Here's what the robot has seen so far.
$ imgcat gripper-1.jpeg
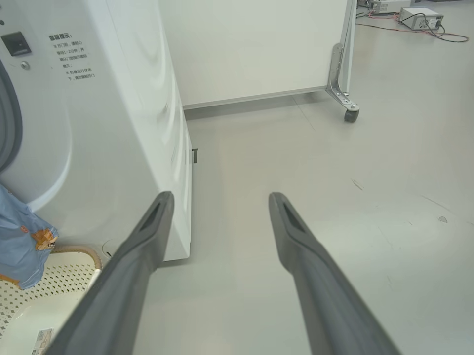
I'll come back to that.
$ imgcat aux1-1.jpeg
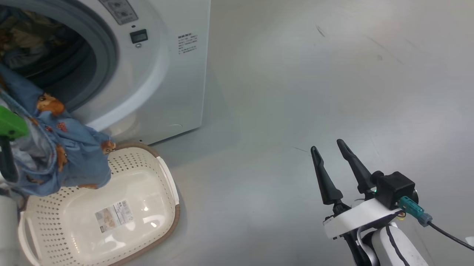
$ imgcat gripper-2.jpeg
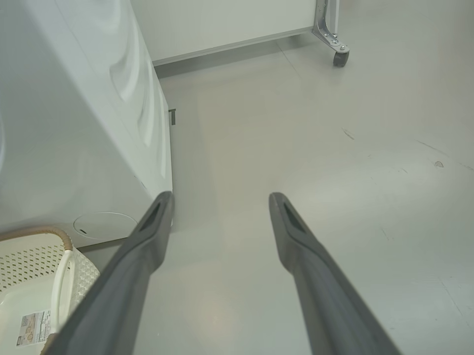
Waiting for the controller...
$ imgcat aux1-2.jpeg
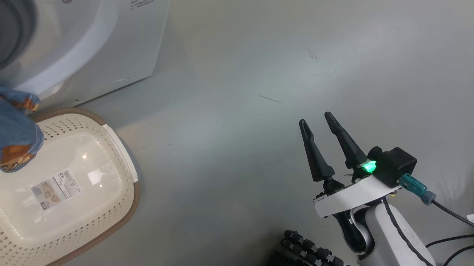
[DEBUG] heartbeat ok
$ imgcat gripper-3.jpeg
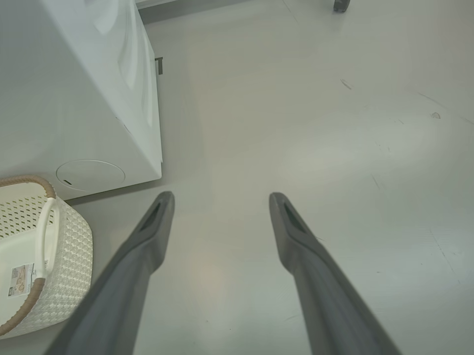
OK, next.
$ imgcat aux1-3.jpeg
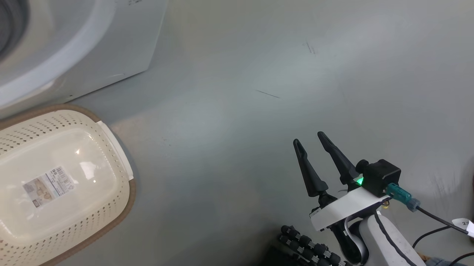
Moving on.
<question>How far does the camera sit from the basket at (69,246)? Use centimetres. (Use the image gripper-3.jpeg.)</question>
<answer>approximately 32.9 cm</answer>
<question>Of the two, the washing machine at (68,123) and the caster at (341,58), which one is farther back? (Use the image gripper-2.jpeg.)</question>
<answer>the caster</answer>
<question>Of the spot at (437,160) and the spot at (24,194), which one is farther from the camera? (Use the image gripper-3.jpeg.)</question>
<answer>the spot at (437,160)</answer>
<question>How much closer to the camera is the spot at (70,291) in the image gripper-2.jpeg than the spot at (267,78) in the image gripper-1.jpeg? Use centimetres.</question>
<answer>58.6 cm</answer>
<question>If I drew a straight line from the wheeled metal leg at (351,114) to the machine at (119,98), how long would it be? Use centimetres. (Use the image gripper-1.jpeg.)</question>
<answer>approximately 82.1 cm</answer>
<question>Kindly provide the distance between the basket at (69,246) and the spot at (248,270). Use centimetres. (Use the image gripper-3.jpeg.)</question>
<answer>approximately 27.4 cm</answer>
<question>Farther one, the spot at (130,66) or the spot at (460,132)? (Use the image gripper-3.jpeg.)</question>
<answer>the spot at (460,132)</answer>
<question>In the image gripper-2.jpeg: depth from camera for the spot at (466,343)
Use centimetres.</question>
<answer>approximately 35.6 cm</answer>
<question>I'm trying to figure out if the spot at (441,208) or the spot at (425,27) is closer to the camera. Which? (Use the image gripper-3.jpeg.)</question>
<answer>the spot at (441,208)</answer>
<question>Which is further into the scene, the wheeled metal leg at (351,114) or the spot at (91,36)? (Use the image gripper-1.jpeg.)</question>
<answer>the wheeled metal leg at (351,114)</answer>
